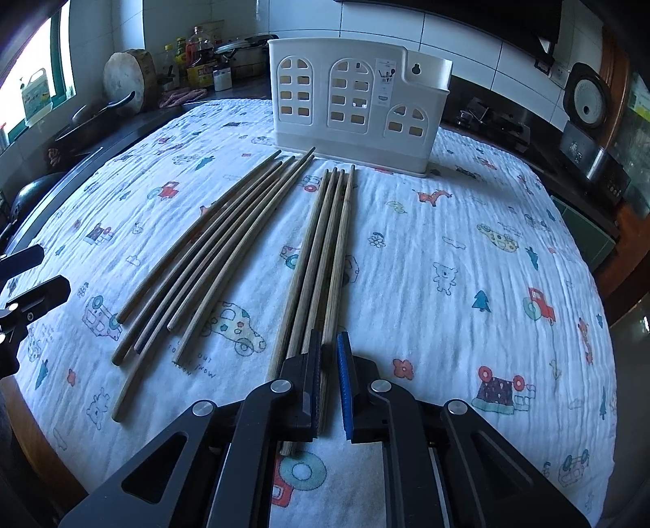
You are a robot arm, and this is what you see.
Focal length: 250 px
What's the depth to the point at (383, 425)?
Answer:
6.3 centimetres.
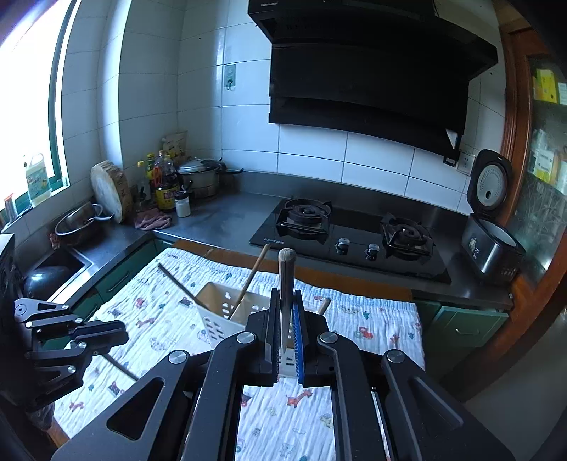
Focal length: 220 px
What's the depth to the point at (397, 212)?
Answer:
96.9 centimetres.
